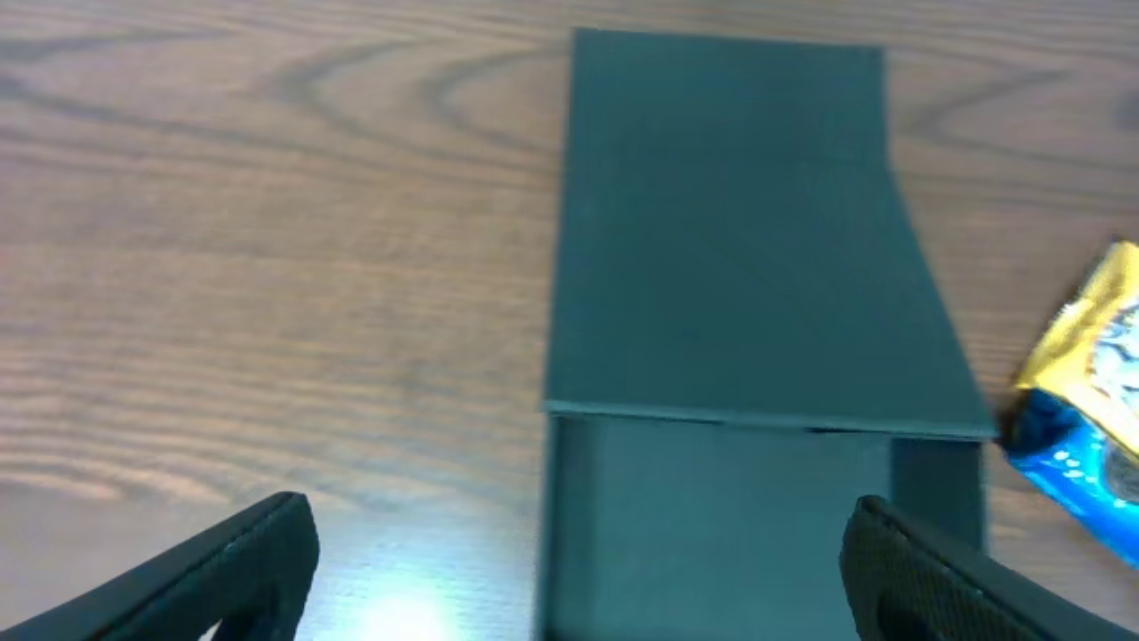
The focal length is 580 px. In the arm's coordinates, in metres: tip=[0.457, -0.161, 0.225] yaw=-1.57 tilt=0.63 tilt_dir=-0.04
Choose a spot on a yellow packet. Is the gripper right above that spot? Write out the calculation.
Yellow packet: at (1081, 365)
Going straight down, the gripper lands at: (557, 453)
Error right in the image ≈ 0.286 m
Error up in the image ≈ 0.051 m
Image right, in the arm's axes = (cos(yaw), sin(yaw)) = (cos(-1.57), sin(-1.57)) = (0.001, -1.000)
Image up, in the arm's axes = (-sin(yaw), cos(yaw)) = (1.000, 0.001)
Move = error right × image right + error up × image up = 0.286 × (0.001, -1.000) + 0.051 × (1.000, 0.001) = (0.051, -0.286) m
Target = tip + move = (0.457, -0.161) + (0.051, -0.286) = (0.508, -0.447) m
Distance to move = √(0.051² + (-0.286)²) = 0.291 m
Lined up (within 0.02 m)? 0.291 ≥ 0.02, so no
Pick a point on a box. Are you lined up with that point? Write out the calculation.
Box: at (760, 390)
Going straight down, the gripper lands at: (557, 453)
Error right in the image ≈ 0.091 m
Error up in the image ≈ 0.032 m
Image right, in the arm's axes = (cos(yaw), sin(yaw)) = (cos(-1.57), sin(-1.57)) = (0.001, -1.000)
Image up, in the arm's axes = (-sin(yaw), cos(yaw)) = (1.000, 0.001)
Move = error right × image right + error up × image up = 0.091 × (0.001, -1.000) + 0.032 × (1.000, 0.001) = (0.032, -0.091) m
Target = tip + move = (0.457, -0.161) + (0.032, -0.091) = (0.489, -0.252) m
Distance to move = √(0.032² + (-0.091)²) = 0.096 m
Lined up (within 0.02 m)? 0.096 ≥ 0.02, so no
